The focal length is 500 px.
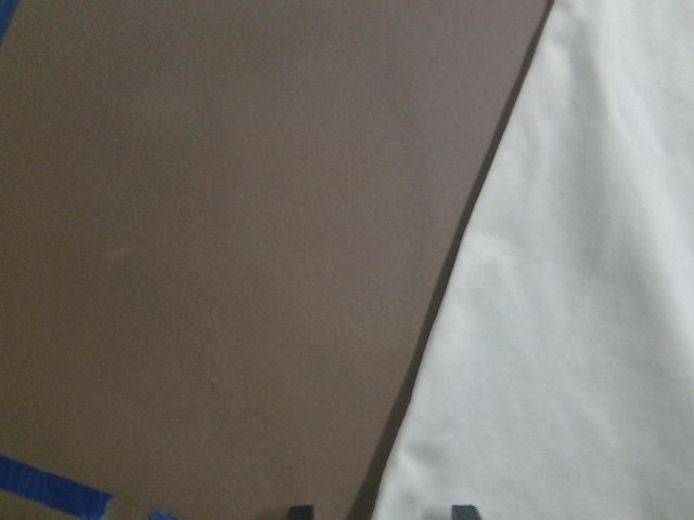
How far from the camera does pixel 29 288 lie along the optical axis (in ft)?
0.529

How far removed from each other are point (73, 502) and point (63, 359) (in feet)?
0.145

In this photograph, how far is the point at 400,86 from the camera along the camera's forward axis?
16.7cm

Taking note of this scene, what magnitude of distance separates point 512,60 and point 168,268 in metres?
0.132

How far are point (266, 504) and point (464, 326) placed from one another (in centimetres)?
8.4

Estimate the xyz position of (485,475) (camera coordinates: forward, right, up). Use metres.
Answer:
(0.159, 0.043, -0.067)

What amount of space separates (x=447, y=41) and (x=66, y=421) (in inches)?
6.86

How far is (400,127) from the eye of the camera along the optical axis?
0.546 feet

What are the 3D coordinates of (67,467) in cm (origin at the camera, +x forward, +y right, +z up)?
(15.8, -8.8, -6.4)

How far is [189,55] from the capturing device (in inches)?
6.57

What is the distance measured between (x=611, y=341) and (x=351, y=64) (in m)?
0.124

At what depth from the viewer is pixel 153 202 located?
163 millimetres

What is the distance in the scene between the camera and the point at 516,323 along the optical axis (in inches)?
6.40

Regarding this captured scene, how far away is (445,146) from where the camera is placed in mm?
166

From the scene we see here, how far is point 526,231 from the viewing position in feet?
0.539

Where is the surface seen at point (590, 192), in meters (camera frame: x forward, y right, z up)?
(0.165, 0.080, 0.023)

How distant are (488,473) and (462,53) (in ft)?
0.449

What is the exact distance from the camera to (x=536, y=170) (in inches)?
6.52
